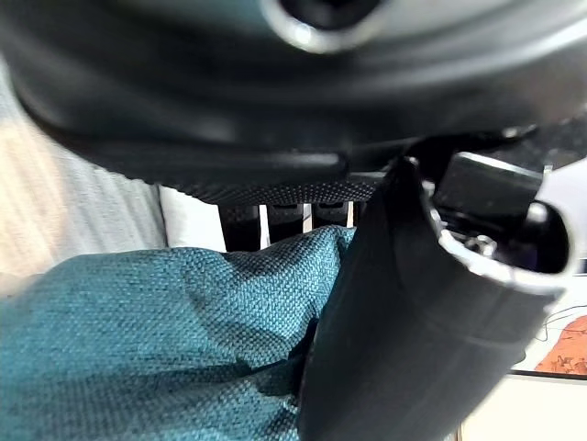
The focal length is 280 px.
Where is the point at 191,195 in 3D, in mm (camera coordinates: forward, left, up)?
(81, 33, 10)

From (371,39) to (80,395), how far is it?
0.106 metres

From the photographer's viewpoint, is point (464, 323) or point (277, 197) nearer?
point (464, 323)

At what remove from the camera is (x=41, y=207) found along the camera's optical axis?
1.679 ft

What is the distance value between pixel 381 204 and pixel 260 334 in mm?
47

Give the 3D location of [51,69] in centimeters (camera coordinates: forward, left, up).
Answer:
(5.0, 4.7, 3.0)

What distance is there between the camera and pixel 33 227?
0.502m

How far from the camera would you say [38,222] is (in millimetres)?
507

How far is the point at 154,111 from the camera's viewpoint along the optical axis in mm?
56

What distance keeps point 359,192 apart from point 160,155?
54 mm

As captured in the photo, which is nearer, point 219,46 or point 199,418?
point 219,46

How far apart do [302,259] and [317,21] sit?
0.058 meters

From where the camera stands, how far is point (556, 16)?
0.134 ft

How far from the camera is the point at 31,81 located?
5.3 cm

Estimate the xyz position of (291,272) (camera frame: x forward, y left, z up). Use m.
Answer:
(0.081, 0.005, -0.012)

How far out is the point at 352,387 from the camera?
7.3 centimetres

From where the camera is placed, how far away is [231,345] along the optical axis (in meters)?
0.074

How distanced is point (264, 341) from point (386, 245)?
4.3cm

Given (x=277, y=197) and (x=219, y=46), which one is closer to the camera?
(x=219, y=46)

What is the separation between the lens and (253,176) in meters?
0.072
